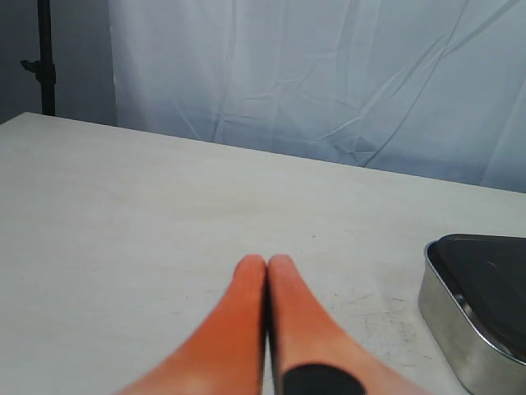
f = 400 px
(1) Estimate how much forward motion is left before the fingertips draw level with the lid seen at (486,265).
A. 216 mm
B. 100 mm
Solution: A.
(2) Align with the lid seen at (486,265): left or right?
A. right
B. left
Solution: A.
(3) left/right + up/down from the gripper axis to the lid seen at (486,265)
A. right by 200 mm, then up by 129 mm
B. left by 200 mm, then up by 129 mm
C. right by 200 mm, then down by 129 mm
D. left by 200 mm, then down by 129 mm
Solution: C.
